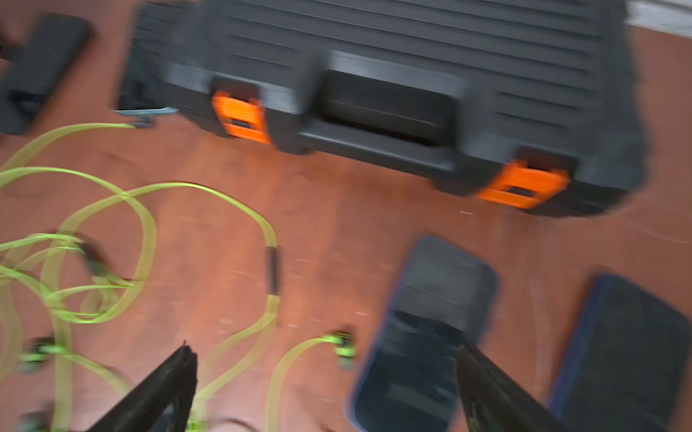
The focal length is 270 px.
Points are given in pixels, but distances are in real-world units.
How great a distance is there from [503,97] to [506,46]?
4.3 cm

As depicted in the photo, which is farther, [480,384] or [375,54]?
[375,54]

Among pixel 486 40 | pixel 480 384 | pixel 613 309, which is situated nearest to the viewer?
pixel 480 384

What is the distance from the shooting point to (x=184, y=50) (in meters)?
0.193

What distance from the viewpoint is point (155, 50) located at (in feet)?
0.914

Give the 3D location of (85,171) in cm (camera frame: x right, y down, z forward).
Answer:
(-25.1, -4.0, 24.1)

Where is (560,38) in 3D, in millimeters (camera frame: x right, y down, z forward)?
(159, -124, 210)

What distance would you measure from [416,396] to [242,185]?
0.213 metres

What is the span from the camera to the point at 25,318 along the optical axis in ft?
0.668

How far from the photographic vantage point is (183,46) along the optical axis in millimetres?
194

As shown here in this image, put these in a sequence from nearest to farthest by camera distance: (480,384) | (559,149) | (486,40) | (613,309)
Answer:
(480,384) → (559,149) → (486,40) → (613,309)

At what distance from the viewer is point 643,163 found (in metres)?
0.188

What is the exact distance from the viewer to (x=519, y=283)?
0.235 meters

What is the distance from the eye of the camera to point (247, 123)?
0.211 metres

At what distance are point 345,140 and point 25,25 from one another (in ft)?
1.407

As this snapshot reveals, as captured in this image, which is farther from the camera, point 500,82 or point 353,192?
point 353,192

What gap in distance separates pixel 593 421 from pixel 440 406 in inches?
4.01

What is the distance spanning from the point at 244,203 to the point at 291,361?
0.422 ft

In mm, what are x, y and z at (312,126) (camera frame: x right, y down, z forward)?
(-27, -66, 208)

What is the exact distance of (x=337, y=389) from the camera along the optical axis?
0.204 meters

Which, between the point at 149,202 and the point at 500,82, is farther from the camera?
the point at 149,202

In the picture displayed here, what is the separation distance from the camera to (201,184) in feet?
0.798

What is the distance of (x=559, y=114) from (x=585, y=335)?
15.4 centimetres
